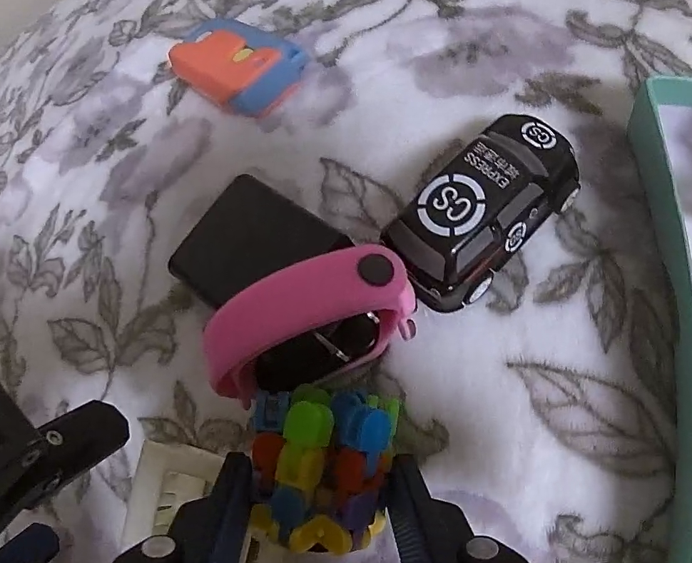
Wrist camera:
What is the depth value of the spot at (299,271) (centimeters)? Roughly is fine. 10 cm
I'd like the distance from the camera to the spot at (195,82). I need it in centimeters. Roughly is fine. 18 cm
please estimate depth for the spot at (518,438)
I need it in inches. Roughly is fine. 5 in
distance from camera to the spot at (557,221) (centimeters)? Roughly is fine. 13 cm
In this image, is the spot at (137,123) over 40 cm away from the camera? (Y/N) N
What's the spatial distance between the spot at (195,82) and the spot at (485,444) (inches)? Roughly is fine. 7 in
